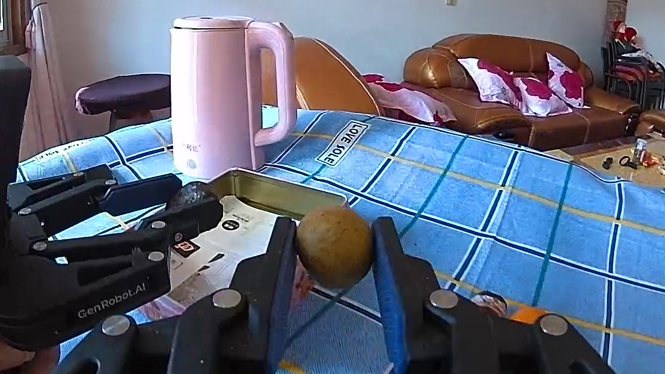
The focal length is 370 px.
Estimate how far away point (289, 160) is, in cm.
53.6
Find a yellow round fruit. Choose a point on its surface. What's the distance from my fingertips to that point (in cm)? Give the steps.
Where the fingertips would meet: pixel (333, 233), depth ≈ 12.9 cm
Yellow round fruit: pixel (334, 240), depth ≈ 10.4 cm
Forward = object depth − fingertip depth = 10.4 − 12.9 = -2.5 cm
Right of the fingertips ≈ 0.0 cm
Down from the fingertips ≈ -0.5 cm
Straight-line distance = √(forward² + right² + down²) = √((-2.5)² + 0.0² + (-0.5)²) = 2.5 cm
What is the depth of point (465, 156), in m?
0.462
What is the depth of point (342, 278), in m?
0.103
